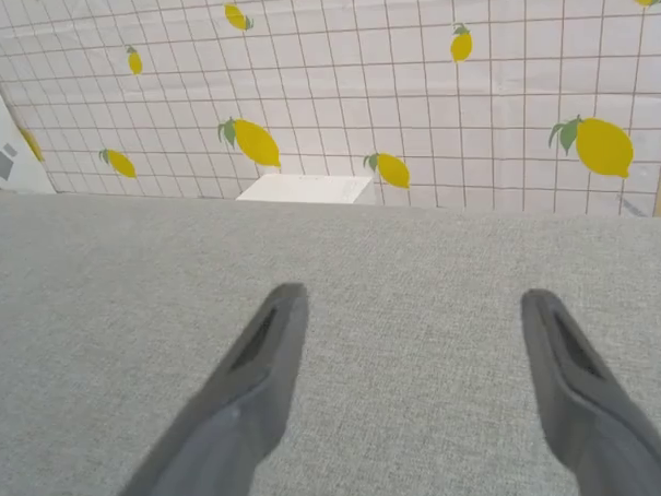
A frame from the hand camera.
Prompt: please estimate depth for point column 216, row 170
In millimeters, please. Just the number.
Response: 1079

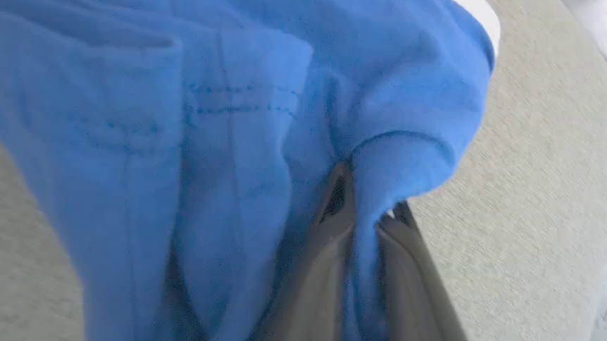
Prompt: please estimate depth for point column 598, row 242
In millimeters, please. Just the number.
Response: 251

